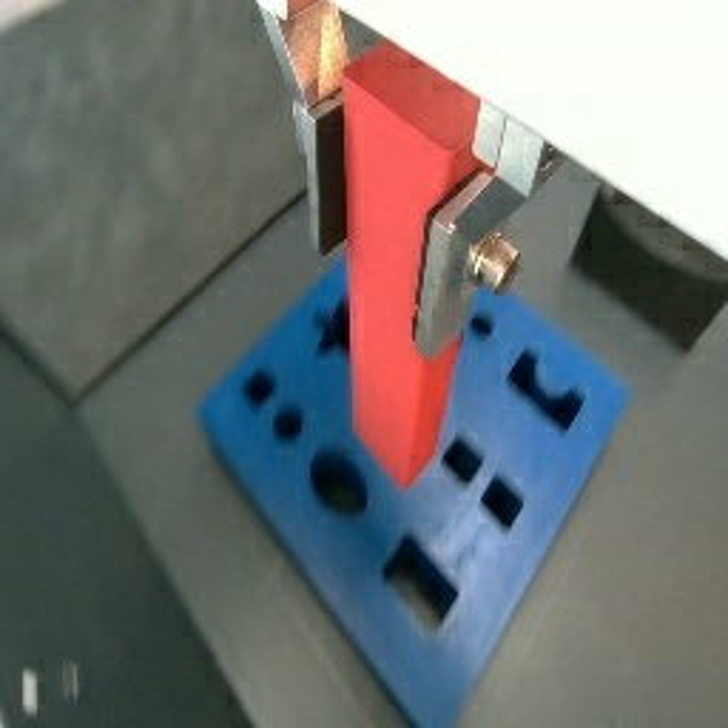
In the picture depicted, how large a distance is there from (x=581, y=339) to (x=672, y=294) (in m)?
0.076

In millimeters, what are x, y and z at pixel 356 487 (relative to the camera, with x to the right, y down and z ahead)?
(1, 69, 340)

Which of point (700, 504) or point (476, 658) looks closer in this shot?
point (476, 658)

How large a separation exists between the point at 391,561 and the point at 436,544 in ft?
0.103

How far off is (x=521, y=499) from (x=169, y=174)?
14.62 inches

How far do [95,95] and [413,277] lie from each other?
0.368m

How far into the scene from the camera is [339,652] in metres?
0.304

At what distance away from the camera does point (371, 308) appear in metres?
0.178

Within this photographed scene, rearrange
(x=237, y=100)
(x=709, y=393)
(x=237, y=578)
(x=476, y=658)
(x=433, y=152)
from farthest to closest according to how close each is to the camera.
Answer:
(x=237, y=100), (x=709, y=393), (x=237, y=578), (x=476, y=658), (x=433, y=152)

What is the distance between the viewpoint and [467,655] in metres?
0.255

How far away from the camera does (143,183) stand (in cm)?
40.7

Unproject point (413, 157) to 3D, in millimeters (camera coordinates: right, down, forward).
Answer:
(16, -43, 123)

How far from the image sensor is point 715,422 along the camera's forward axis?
0.365m

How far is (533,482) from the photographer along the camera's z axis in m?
0.298

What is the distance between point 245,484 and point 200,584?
7.4cm

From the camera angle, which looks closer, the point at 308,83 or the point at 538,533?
the point at 308,83

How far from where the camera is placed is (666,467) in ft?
1.149

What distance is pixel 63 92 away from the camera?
14.51 inches

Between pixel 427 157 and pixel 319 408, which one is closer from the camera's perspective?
pixel 427 157

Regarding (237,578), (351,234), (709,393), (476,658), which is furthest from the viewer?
(709,393)

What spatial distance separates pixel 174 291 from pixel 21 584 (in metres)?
0.256

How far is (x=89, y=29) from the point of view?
0.374 metres

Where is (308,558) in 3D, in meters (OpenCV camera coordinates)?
(-0.030, 0.091, 0.281)
